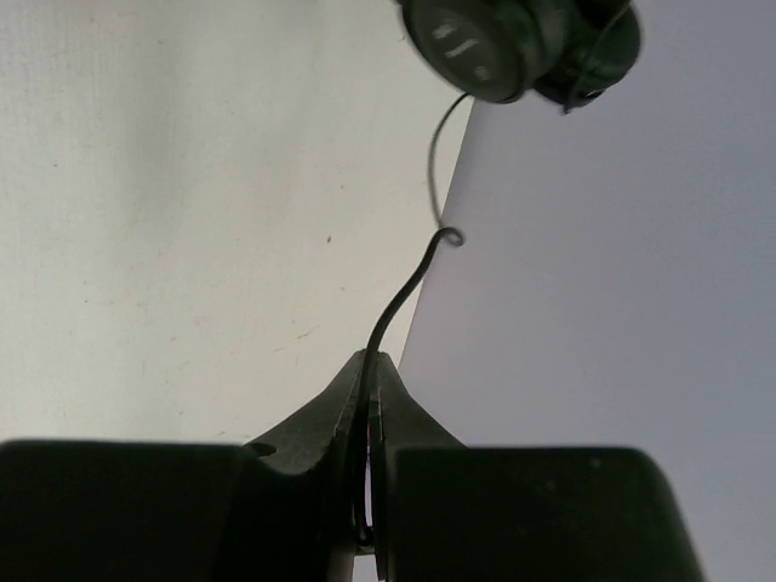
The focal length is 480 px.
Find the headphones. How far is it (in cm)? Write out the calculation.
Pixel: (566, 49)
Endpoints: (422, 56), (637, 56)
Span in pixels = 637 - 422 = 215 px
Physical span ≈ 10.7 cm
Depth = focal length × physical span / span in pixels = 480 × 10.7 / 215 = 23.9 cm
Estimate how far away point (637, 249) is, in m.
0.527
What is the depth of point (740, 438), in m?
0.501
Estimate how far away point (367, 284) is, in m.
0.584
